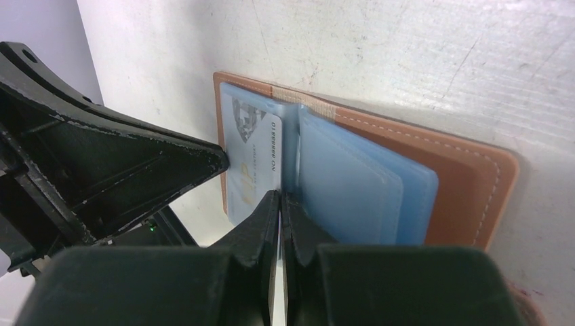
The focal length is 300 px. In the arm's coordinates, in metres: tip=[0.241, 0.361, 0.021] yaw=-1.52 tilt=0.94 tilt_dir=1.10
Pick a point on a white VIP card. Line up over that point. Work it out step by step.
White VIP card: pixel (252, 125)
Going straight down, the gripper lands at: (296, 190)
Offset right in the image ≈ -0.023 m
Offset up in the image ≈ 0.032 m
Image right, in the arm's axes = (cos(yaw), sin(yaw)) = (cos(-1.52), sin(-1.52)) = (0.051, -0.999)
Image up, in the arm's axes = (-sin(yaw), cos(yaw)) = (0.999, 0.051)
Move = offset right × image right + offset up × image up = -0.023 × (0.051, -0.999) + 0.032 × (0.999, 0.051) = (0.031, 0.025) m
New position = tip + move = (0.241, 0.361) + (0.031, 0.025) = (0.272, 0.386) m
Length of the move = √(0.031² + 0.025²) = 0.040 m
Lined up before moving (within 0.02 m)? 0.040 ≥ 0.02, so no
